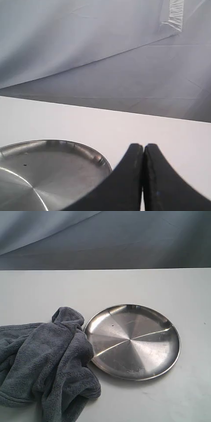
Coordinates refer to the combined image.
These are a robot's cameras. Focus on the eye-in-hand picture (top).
After a 10 centimeters push forward along its pointing axis, is the end effector still shy of the empty plate near <37, 170>? True or false?
Answer: true
Does reaching the empty plate near <37, 170> mean moving the hand left or right? Use a full sentence.
Answer: Relative to my fingers, the empty plate near <37, 170> is on my left.
